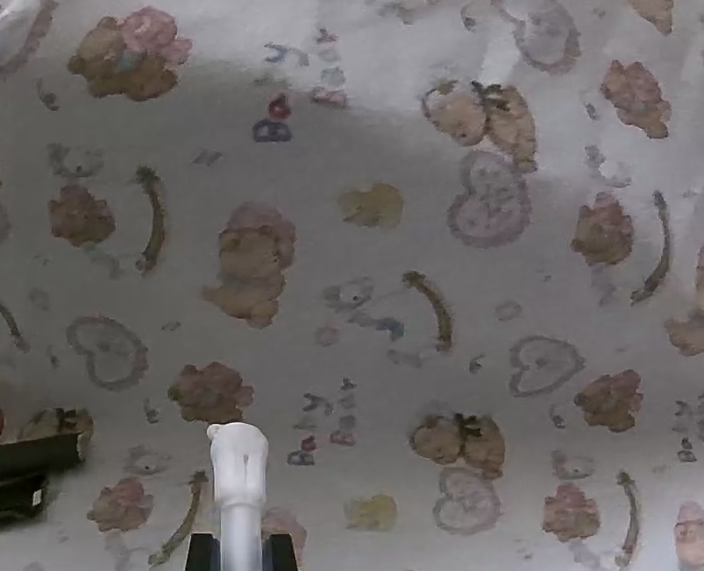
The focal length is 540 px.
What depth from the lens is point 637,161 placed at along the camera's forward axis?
0.17m

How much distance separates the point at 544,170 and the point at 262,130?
0.08m

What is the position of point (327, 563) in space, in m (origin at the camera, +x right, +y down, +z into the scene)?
(-0.006, 0.090, 0.159)

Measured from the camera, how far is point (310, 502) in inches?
6.96

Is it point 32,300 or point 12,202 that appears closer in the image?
point 12,202

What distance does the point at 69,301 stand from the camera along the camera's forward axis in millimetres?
179

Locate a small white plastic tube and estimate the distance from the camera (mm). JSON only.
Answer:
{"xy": [238, 488], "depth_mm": 131}

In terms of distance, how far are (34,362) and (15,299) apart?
0.03 metres

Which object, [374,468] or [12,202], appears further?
[374,468]

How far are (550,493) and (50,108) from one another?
0.21 metres

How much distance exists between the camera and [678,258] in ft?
0.55

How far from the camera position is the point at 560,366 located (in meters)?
0.19

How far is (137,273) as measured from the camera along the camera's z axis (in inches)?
6.76

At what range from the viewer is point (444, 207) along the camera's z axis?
0.15 m

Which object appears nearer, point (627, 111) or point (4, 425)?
point (627, 111)

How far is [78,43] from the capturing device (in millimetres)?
130

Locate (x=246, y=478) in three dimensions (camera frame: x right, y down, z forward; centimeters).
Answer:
(-2.7, 5.1, 13.4)

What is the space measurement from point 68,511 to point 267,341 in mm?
100
